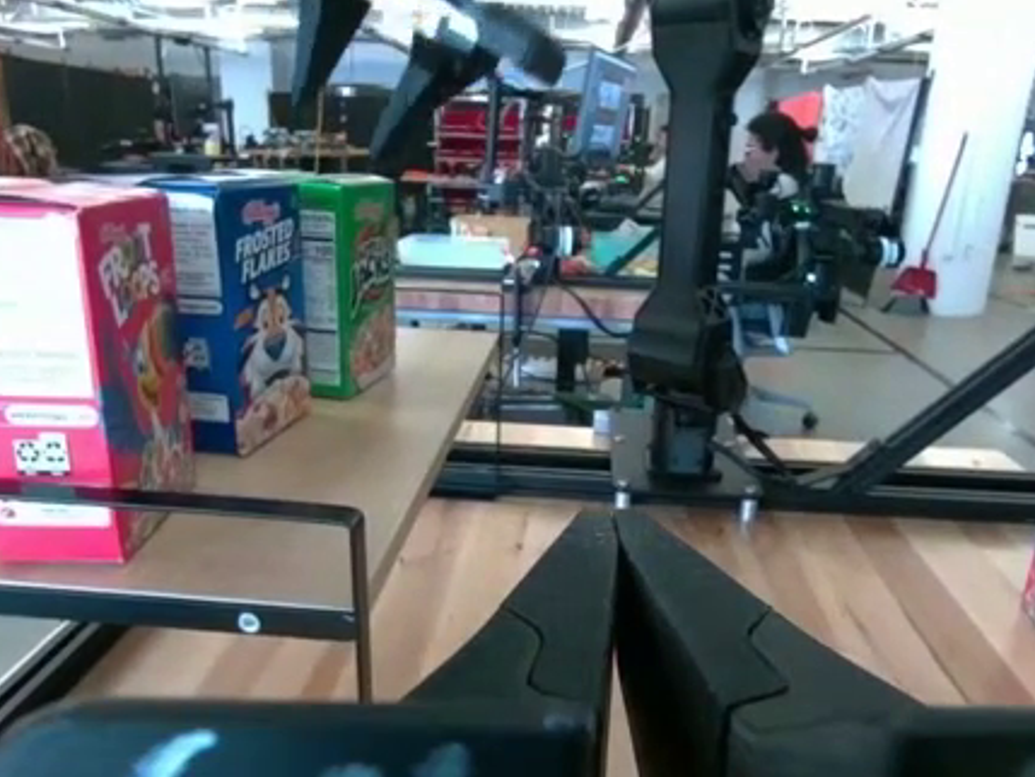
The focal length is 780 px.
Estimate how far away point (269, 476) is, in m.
0.347
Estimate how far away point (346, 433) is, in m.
0.403
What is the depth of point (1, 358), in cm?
24.6
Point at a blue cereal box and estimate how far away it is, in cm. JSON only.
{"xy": [235, 211], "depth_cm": 33.9}
